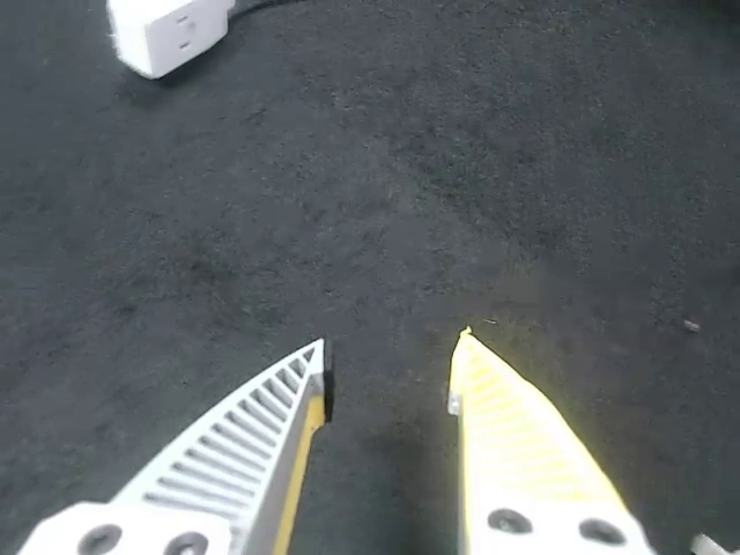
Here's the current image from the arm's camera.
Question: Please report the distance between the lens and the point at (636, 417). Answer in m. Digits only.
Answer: 0.175

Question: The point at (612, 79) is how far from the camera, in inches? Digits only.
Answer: 10.1

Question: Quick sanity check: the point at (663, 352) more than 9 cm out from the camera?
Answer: yes

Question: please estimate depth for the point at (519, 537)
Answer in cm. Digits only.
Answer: 7.2

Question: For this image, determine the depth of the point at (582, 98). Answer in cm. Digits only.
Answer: 24.8

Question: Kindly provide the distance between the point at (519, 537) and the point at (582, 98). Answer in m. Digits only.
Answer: 0.227

